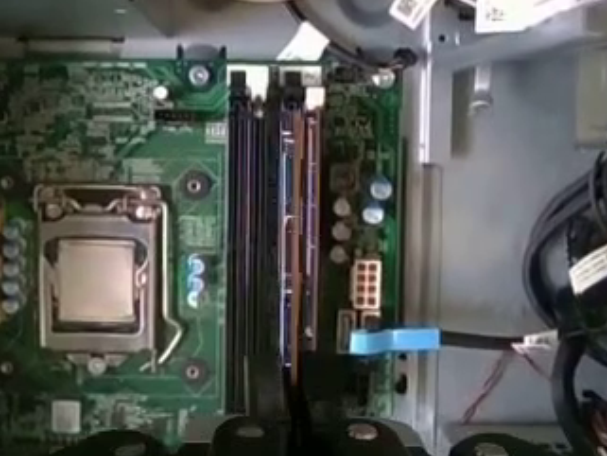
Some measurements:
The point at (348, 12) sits twelve inches from the camera.
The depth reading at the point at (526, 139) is twelve inches.
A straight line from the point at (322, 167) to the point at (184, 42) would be three inches long.
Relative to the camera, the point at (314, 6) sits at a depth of twelve inches.
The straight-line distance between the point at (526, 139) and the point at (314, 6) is four inches.
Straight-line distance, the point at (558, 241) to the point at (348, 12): five inches.
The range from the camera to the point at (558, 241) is thirteen inches.
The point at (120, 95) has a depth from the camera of eleven inches.
